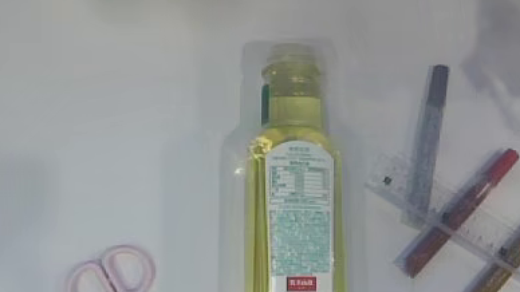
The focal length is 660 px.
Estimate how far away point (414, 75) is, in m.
0.52
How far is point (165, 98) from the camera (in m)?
0.46
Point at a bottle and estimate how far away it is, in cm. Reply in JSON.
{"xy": [294, 200], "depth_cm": 40.4}
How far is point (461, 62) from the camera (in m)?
0.53
